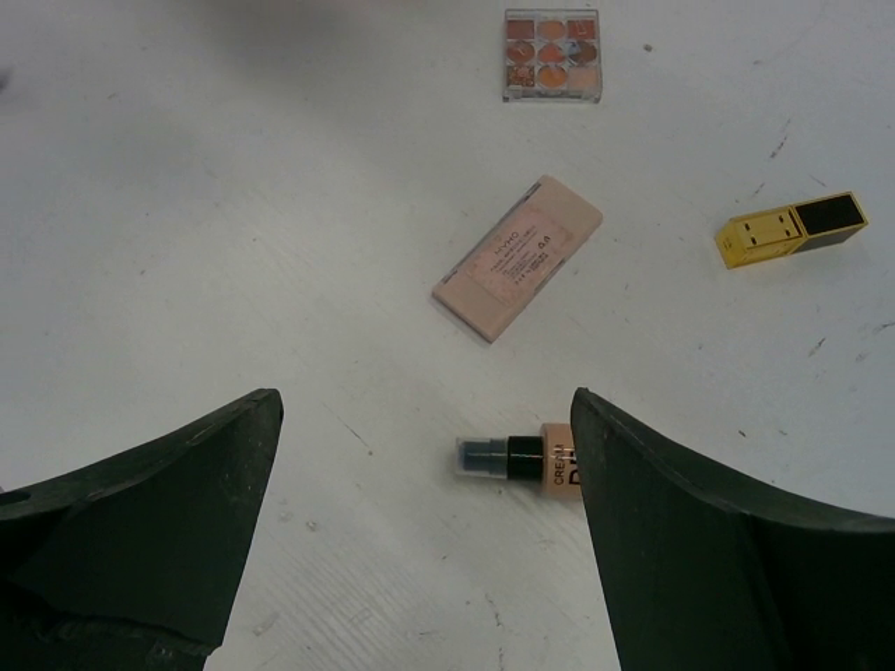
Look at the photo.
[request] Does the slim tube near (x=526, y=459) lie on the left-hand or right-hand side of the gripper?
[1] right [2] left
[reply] [1]
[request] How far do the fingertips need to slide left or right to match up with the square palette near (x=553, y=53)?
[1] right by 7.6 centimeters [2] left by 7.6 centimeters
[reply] [1]
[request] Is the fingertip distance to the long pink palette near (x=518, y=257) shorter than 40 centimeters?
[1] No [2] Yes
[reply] [2]
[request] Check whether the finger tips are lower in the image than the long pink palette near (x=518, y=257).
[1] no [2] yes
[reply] [2]
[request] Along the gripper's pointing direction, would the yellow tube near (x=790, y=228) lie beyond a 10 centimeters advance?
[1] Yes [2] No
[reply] [1]
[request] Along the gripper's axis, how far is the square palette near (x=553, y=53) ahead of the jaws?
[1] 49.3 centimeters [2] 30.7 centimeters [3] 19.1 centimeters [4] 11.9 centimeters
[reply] [2]
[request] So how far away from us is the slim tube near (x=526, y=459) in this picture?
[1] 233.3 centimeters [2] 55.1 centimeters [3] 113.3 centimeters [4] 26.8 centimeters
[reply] [4]
